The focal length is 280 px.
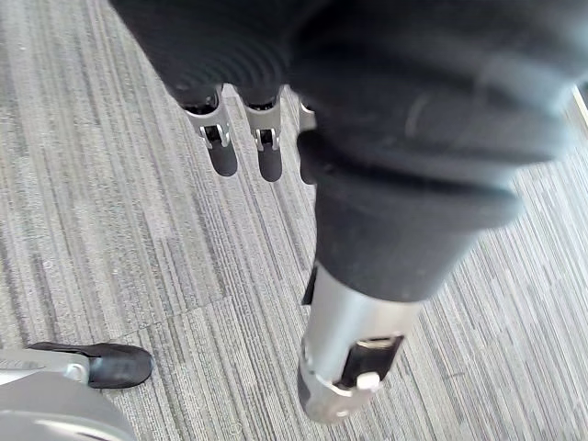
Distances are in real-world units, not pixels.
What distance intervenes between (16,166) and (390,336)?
657 millimetres

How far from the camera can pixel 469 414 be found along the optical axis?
855mm

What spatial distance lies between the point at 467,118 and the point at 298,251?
65.5cm

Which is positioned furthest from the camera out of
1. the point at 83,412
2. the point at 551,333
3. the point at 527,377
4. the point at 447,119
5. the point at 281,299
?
the point at 551,333

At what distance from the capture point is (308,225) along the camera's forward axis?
0.725m

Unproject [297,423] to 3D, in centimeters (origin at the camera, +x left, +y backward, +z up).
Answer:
(1.1, -59.7, -41.5)

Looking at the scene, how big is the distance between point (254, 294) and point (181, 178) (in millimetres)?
295

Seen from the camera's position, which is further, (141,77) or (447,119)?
(141,77)

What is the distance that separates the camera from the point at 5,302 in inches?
16.68

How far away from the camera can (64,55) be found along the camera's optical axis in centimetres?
54.3

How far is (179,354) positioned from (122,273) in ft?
0.599

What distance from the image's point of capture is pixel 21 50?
509 millimetres

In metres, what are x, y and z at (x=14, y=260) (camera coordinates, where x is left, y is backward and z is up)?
(0.461, -0.441, -0.050)

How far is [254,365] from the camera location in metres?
0.582

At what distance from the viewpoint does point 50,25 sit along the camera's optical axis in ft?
1.780

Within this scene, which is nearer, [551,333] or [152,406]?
[152,406]

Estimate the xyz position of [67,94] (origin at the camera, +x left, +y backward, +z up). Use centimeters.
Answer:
(45.0, -53.1, 25.8)

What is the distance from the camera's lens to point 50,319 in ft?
1.465

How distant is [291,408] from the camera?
59.8cm

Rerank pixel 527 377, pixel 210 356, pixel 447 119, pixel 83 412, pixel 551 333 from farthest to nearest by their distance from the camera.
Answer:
pixel 551 333 → pixel 527 377 → pixel 210 356 → pixel 83 412 → pixel 447 119

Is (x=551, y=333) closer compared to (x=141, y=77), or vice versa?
(x=141, y=77)

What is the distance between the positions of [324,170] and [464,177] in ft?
0.079

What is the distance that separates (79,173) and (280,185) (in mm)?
407
